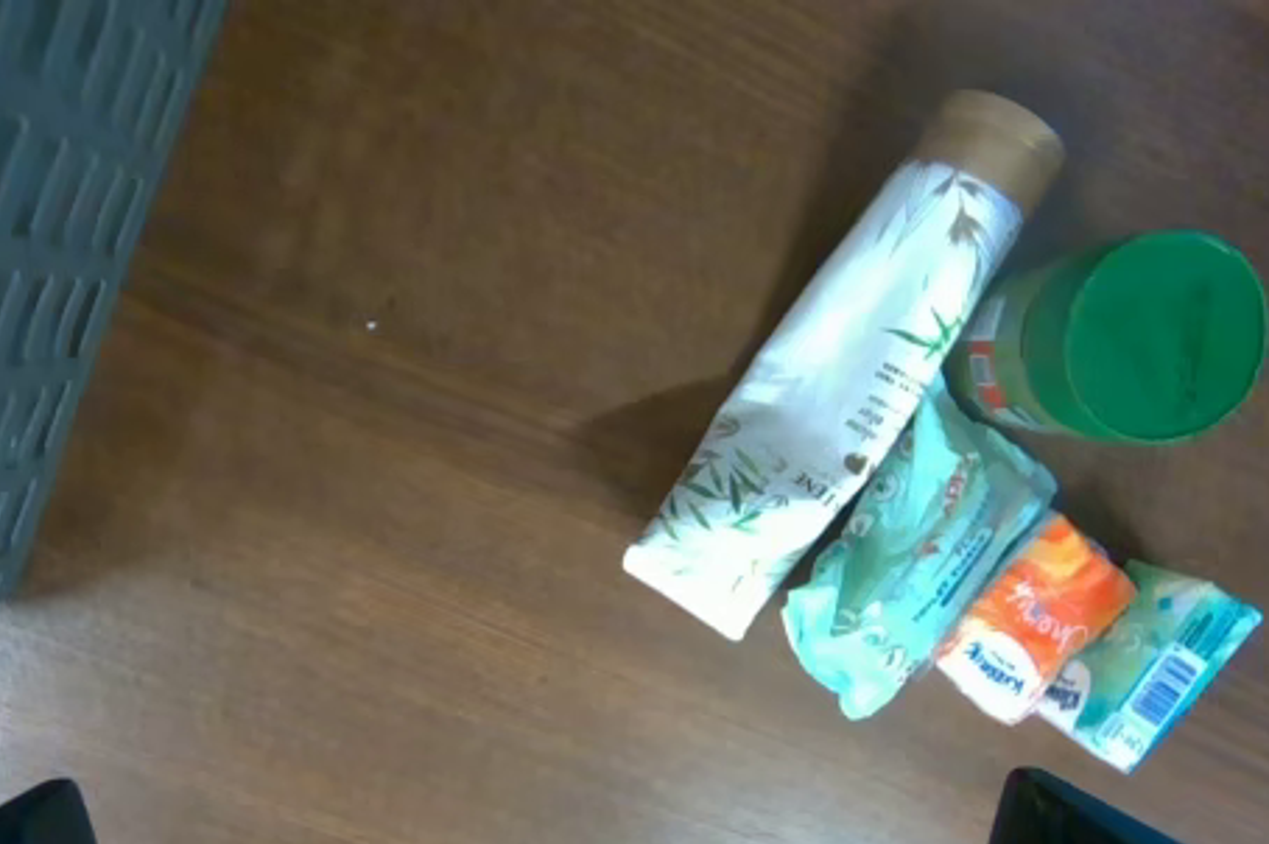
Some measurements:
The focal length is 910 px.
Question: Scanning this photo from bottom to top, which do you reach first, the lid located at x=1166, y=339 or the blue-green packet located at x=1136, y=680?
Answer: The blue-green packet.

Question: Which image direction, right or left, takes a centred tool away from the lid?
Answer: Left.

